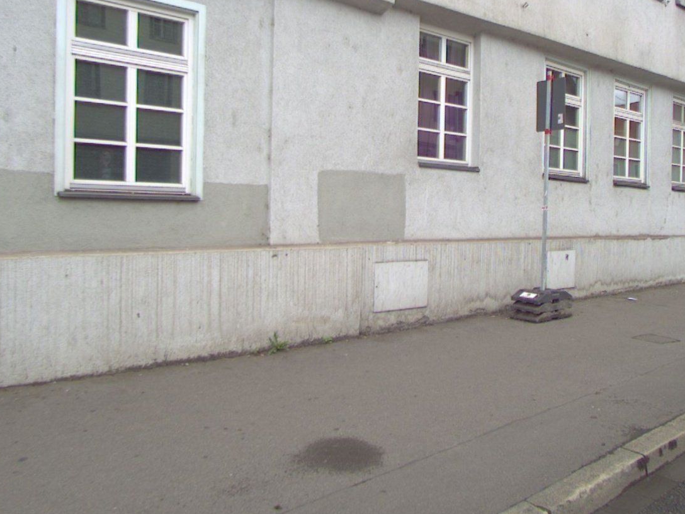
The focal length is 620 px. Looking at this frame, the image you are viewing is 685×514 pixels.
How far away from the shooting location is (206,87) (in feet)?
18.4

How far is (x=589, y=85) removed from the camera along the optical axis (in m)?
9.43

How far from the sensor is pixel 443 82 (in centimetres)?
755

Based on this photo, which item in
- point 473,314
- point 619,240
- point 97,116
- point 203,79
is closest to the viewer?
point 97,116

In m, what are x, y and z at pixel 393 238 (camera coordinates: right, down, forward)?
(0.57, -0.21, 6.99)

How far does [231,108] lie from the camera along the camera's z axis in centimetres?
578

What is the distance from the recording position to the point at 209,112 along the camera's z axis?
5.65 meters

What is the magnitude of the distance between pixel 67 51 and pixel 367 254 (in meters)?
3.36

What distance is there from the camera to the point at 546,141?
28.3 feet

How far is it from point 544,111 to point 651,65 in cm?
353

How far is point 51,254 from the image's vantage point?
15.8 feet

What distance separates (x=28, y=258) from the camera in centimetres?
469

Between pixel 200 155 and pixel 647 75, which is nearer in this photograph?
pixel 200 155

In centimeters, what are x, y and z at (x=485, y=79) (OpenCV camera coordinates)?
(183, -219, 781)

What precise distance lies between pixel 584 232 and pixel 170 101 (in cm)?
663

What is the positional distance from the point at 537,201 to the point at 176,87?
530cm

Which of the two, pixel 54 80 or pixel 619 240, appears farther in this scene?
pixel 619 240

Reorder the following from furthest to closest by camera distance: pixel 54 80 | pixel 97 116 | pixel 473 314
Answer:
pixel 473 314 > pixel 97 116 > pixel 54 80

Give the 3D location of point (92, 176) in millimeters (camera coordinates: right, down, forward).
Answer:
(-2046, -637, 5194)

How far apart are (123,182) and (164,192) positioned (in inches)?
14.0

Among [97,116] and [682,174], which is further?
[682,174]

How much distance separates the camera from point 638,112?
34.1 feet

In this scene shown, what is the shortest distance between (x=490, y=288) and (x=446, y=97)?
2.40 metres
